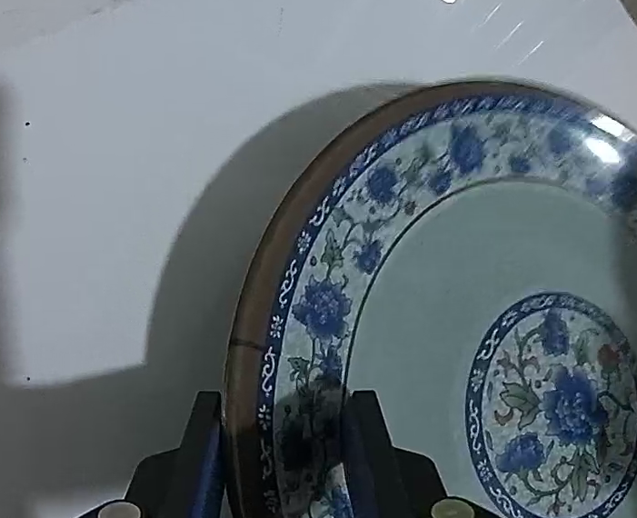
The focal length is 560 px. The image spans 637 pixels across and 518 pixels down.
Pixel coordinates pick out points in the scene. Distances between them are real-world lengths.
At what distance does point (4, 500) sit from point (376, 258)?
0.112 metres

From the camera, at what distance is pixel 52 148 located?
0.463 ft

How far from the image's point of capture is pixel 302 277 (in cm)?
12.8

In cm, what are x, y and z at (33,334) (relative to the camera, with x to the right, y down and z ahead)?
(-7.1, 1.9, 12.6)

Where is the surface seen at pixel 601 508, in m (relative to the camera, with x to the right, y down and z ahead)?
(0.094, 0.081, 0.153)

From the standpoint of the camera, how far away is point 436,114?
0.493ft

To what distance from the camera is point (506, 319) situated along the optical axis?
0.160m

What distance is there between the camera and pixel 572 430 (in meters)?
0.159

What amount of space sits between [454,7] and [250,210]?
0.444 feet

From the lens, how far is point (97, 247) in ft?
0.454

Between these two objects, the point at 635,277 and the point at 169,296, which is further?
the point at 635,277

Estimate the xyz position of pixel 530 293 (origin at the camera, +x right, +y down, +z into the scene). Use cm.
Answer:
(6.6, 1.0, 16.5)

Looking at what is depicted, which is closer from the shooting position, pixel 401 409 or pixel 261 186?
pixel 401 409

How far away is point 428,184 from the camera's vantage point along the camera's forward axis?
0.499ft

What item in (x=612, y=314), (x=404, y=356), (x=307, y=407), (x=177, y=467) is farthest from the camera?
(x=612, y=314)

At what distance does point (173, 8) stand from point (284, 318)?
114 mm

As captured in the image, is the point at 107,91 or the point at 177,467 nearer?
the point at 177,467

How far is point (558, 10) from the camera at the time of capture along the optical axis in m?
0.248

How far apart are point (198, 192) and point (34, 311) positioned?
0.055m

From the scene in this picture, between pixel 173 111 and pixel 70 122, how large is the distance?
0.031 meters

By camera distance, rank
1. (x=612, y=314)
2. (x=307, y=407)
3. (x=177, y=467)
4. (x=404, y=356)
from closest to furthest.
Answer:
(x=177, y=467) < (x=307, y=407) < (x=404, y=356) < (x=612, y=314)

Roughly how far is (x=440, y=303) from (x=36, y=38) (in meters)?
0.145

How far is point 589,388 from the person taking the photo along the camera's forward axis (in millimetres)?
165
